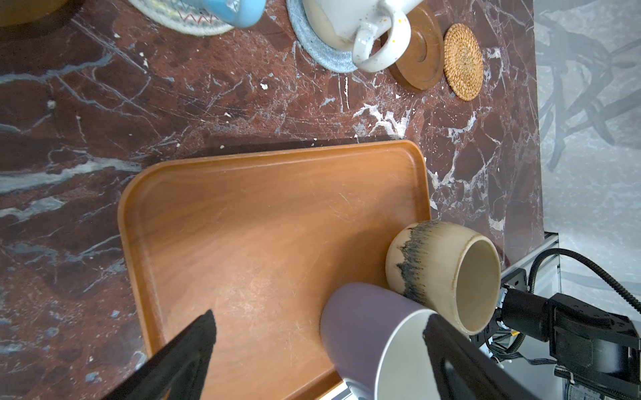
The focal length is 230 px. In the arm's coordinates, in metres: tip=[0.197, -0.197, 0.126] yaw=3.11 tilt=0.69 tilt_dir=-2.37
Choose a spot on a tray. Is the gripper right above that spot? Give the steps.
Tray: pixel (248, 234)
Spot straight below the gripper: (250, 264)
Offset right in the image ≈ -0.002 m
Offset up in the image ≈ 0.024 m
Image right, in the arm's axes = (cos(yaw), sin(yaw)) = (cos(3.11), sin(3.11)) = (-1.000, 0.032)
Image up, in the arm's axes = (-sin(yaw), cos(yaw)) = (-0.032, -1.000)
Move = offset right · image right + offset up · image up = -0.002 · (-1.000, 0.032) + 0.024 · (-0.032, -1.000) = (0.001, -0.024) m
Target = tip + move = (0.197, -0.197) + (0.001, -0.024) = (0.198, -0.221) m
Distance to move = √(0.001² + (-0.024)²) = 0.024 m
Lined up (within 0.02 m)? 0.024 ≥ 0.02, so no
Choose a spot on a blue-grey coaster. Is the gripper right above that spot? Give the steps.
Blue-grey coaster: pixel (332, 59)
Spot straight below the gripper: (250, 264)
Offset right in the image ≈ 0.080 m
Offset up in the image ≈ 0.187 m
Image right, in the arm's axes = (cos(yaw), sin(yaw)) = (cos(3.11), sin(3.11)) = (-1.000, 0.032)
Image up, in the arm's axes = (-sin(yaw), cos(yaw)) = (-0.032, -1.000)
Move = offset right · image right + offset up · image up = 0.080 · (-1.000, 0.032) + 0.187 · (-0.032, -1.000) = (-0.086, -0.184) m
Target = tip + move = (0.197, -0.197) + (-0.086, -0.184) = (0.111, -0.381) m
Distance to move = √((-0.086)² + (-0.184)²) = 0.203 m
Lined up (within 0.02 m)? 0.203 ≥ 0.02, so no
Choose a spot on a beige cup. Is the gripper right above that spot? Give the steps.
Beige cup: pixel (441, 263)
Spot straight below the gripper: (250, 264)
Offset right in the image ≈ 0.144 m
Offset up in the image ≈ 0.000 m
Image right, in the arm's axes = (cos(yaw), sin(yaw)) = (cos(3.11), sin(3.11)) = (-1.000, 0.032)
Image up, in the arm's axes = (-sin(yaw), cos(yaw)) = (-0.032, -1.000)
Move = offset right · image right + offset up · image up = 0.144 · (-1.000, 0.032) + 0.000 · (-0.032, -1.000) = (-0.144, 0.005) m
Target = tip + move = (0.197, -0.197) + (-0.144, 0.005) = (0.053, -0.192) m
Distance to move = √((-0.144)² + 0.005²) = 0.144 m
Lined up (within 0.02 m)? 0.144 ≥ 0.02, so no
